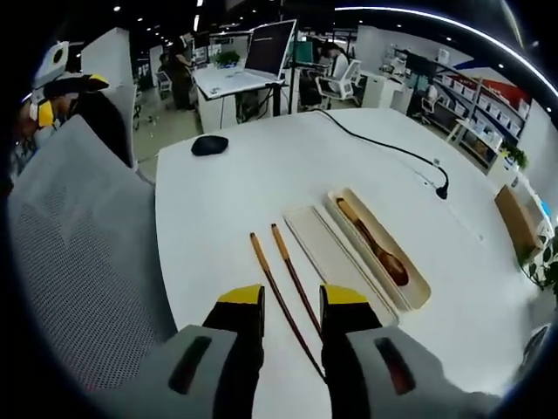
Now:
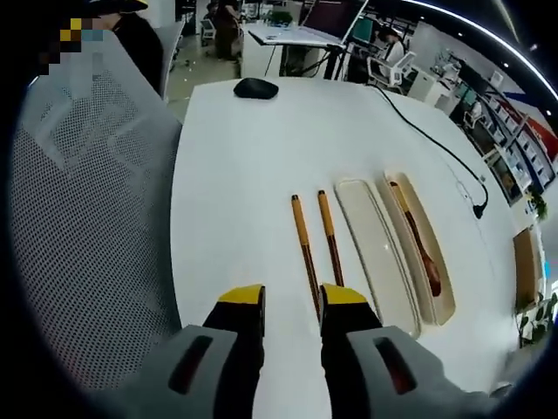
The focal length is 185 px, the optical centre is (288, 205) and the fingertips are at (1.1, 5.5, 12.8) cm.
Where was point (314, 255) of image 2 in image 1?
[276, 277]
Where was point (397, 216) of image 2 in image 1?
[345, 228]
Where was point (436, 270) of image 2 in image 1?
[397, 261]
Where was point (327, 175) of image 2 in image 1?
[278, 209]
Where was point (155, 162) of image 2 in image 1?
[138, 223]
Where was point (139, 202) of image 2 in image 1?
[132, 259]
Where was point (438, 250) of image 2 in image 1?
[395, 244]
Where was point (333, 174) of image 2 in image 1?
[283, 206]
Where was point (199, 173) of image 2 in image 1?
[176, 229]
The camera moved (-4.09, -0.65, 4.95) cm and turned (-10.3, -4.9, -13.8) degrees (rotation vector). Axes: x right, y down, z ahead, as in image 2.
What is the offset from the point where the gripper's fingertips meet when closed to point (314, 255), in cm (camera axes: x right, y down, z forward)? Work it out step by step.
In image 1: (276, 277)
Lens distortion: too large to triangulate
Depth: about 19.3 cm
Right of the camera: about 2.9 cm
Down from the camera: about 5.4 cm
From the fingertips = (right, down, depth) - fingertips = (2.9, 5.4, 19.3) - (1.1, 5.5, 12.8) = (1.8, -0.1, 6.5) cm
Would the fingertips close on that exact spot? no
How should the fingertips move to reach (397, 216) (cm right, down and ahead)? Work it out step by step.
In image 1: (345, 228)
Lens distortion: too large to triangulate
Depth: about 22.3 cm
Right of the camera: about 15.0 cm
Down from the camera: about 1.6 cm
From the fingertips = (right, down, depth) - fingertips = (15.0, 1.6, 22.3) - (1.1, 5.5, 12.8) = (13.9, -3.9, 9.5) cm
Would the fingertips close on that exact spot? no
